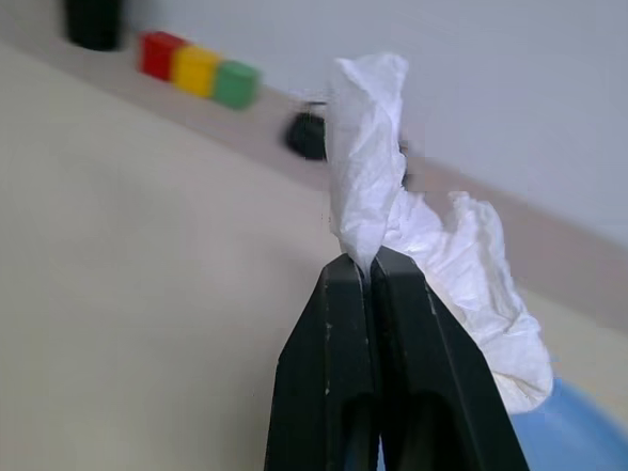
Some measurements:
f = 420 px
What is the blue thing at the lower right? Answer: It is a smooth blue object with a curved edge, possibly a plate or bowl, only partly in view.
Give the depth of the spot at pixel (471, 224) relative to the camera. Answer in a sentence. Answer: The z-distance from the camera to the spot at pixel (471, 224) is 140 millimetres.
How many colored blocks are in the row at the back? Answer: There are three colored blocks in the row.
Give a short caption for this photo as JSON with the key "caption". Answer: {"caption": "A black gripper holding a crumpled white tissue above a pale surface"}
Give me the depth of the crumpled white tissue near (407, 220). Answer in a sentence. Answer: From where the picture was taken, the crumpled white tissue near (407, 220) is about 130 millimetres away.
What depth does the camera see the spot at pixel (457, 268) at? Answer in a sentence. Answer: In this image, the depth of the spot at pixel (457, 268) is roughly 133 millimetres.
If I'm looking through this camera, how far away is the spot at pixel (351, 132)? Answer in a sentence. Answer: From the viewpoint of this photo, the spot at pixel (351, 132) is 101 millimetres away.
